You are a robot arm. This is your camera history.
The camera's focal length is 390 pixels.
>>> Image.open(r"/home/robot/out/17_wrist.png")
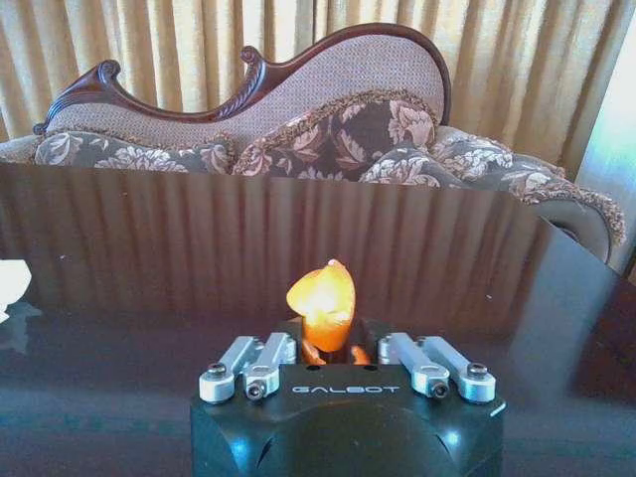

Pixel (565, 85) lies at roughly 2.02 meters from the camera.
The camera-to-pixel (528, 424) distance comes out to 0.18 meters.
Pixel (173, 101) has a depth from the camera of 2.06 meters.
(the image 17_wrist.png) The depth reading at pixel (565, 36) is 1.94 meters.
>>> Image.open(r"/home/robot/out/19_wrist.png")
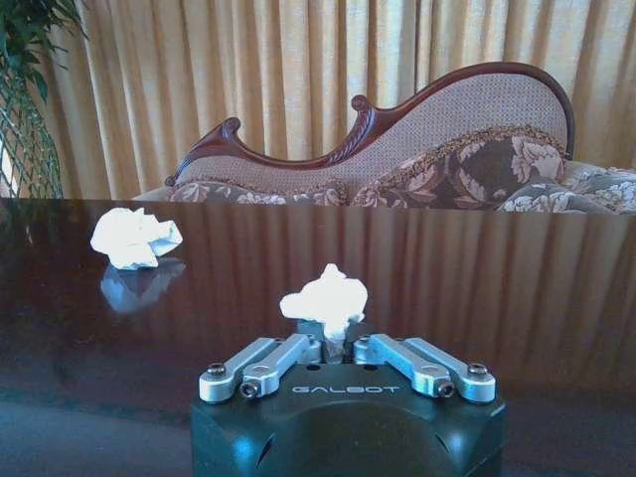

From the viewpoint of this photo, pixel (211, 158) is 1.69 meters away.
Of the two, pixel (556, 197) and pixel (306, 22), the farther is pixel (306, 22).
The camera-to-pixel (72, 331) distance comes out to 0.24 meters.
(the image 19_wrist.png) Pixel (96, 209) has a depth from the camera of 0.52 meters.
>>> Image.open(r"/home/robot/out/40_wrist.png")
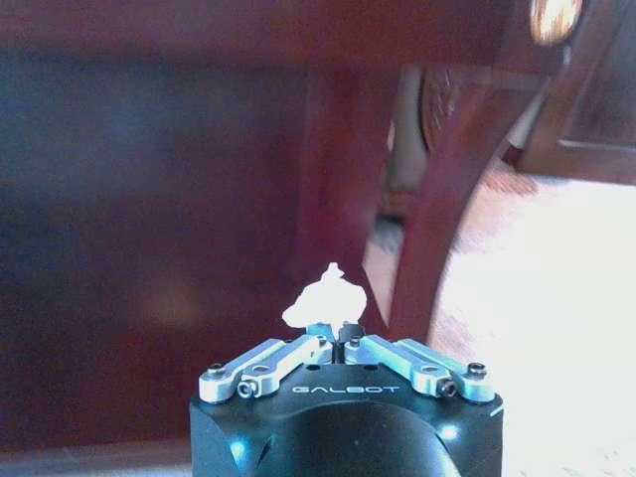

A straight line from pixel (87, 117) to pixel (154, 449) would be 0.50 meters long.
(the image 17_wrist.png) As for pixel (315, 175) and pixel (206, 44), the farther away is pixel (206, 44).
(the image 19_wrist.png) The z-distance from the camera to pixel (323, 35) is 1.96 meters.
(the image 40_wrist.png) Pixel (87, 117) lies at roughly 0.58 meters from the camera.
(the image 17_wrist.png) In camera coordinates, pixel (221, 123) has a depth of 1.55 meters.
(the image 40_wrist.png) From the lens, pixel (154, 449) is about 0.56 meters away.
